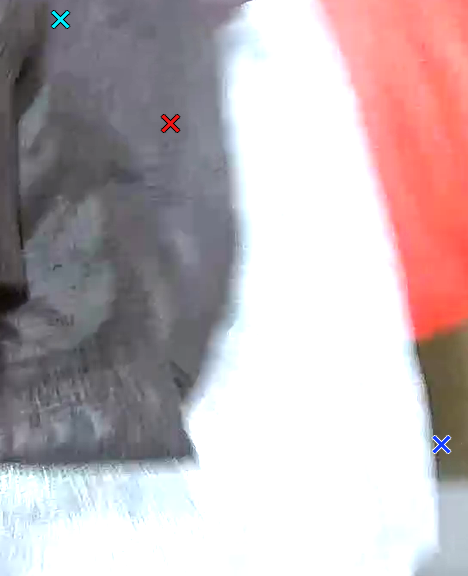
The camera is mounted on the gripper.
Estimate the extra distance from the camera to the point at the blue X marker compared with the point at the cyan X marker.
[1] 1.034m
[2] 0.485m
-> [2]
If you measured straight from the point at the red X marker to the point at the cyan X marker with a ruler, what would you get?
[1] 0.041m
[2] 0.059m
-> [2]
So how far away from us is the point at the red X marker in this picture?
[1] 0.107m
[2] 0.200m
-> [2]
